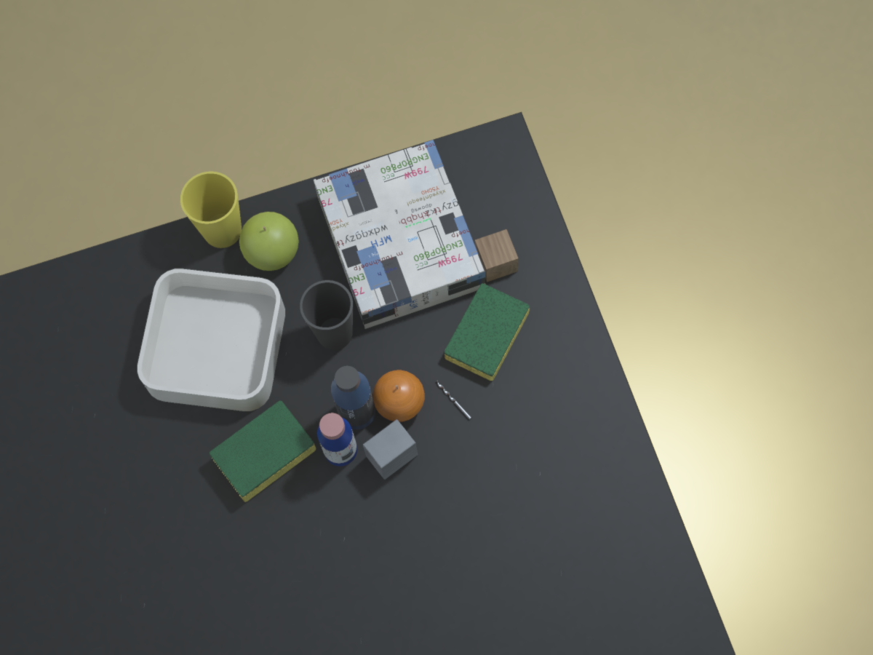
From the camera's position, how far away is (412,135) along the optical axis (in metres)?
2.92

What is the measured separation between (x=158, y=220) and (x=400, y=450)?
1.09 meters

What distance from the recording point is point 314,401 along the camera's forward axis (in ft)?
6.72

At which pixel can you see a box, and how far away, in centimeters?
[399, 233], 206.3 centimeters

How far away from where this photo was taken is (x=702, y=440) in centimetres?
269.3

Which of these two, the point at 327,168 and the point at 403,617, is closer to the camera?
the point at 403,617

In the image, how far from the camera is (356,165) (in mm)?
2102

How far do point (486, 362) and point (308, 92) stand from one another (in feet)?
3.60

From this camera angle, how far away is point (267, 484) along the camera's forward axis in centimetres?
200.2

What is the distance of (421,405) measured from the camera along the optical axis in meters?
2.01

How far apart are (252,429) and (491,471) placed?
31.1cm

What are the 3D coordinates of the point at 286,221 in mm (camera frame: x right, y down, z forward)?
(-198, -141, 2076)

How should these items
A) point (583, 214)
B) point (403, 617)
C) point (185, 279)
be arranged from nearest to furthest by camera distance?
point (403, 617)
point (185, 279)
point (583, 214)

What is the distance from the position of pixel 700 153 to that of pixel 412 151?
93.9 centimetres

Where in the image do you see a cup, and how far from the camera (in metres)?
(329, 312), 2.068 metres

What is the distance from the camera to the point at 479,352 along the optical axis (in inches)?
80.16

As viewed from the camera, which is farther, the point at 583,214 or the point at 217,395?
the point at 583,214

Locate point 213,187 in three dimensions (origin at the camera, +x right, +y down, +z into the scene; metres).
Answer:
(-0.297, -0.187, 2.083)

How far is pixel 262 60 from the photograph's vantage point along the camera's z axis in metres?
2.99
